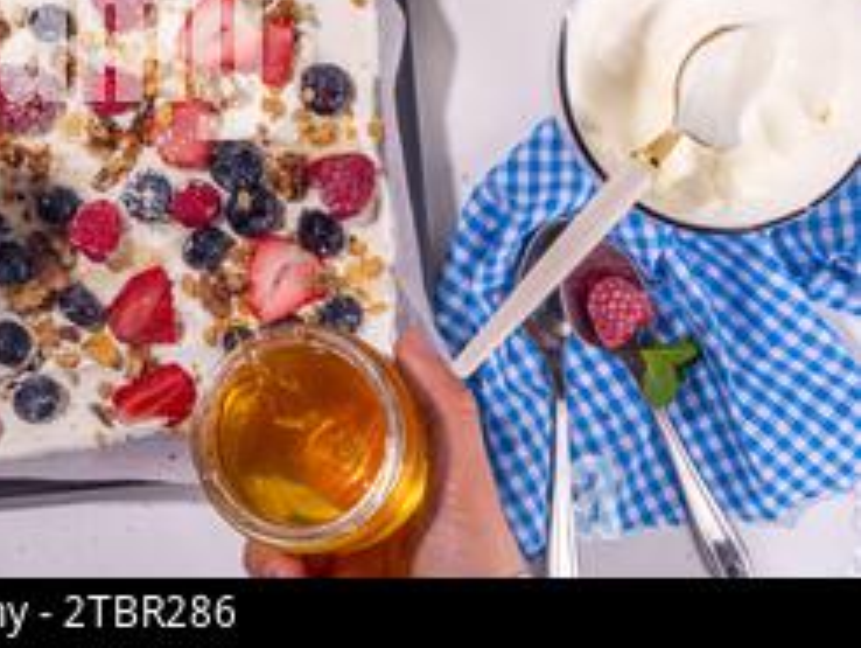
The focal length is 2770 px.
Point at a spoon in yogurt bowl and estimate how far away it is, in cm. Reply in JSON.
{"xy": [694, 120], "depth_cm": 82.7}
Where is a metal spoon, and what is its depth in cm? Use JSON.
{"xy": [561, 418], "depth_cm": 85.8}
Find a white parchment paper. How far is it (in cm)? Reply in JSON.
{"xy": [155, 460], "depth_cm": 87.4}
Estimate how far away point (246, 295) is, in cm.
87.2
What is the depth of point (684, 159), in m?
0.844
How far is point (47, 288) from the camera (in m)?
0.870
